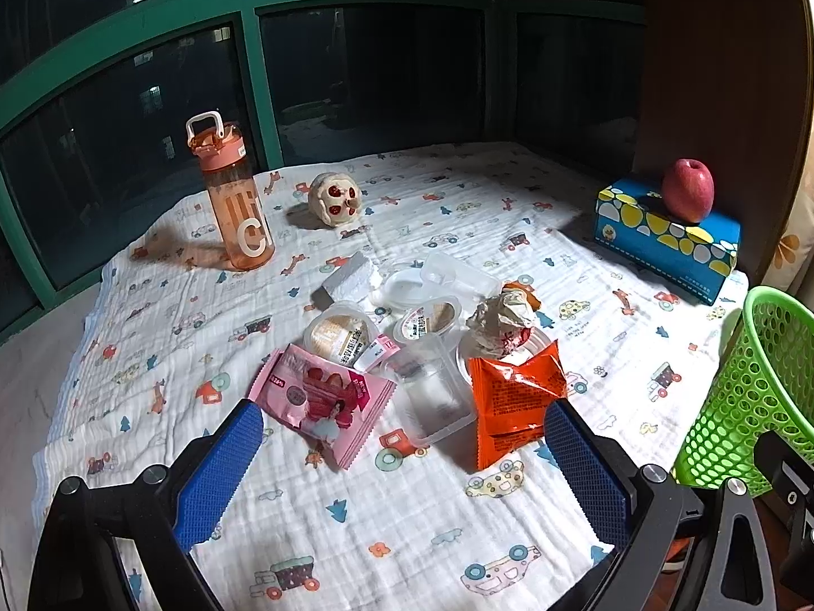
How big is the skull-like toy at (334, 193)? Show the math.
True size ≈ 8.6 cm
Edge pixels: (334, 172), (334, 226)
Size in pixels = 226 - 172 = 54 px
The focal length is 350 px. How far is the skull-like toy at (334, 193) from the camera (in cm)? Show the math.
Distance = focal length × true size / size in pixels = 350 × 8.6 / 54 = 55.7 cm
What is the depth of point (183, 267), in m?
0.512
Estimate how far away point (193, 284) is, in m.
0.469
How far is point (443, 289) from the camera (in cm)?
40.3
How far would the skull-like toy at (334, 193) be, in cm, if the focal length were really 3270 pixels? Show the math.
Distance = focal length × true size / size in pixels = 3270 × 8.6 / 54 = 520.8 cm
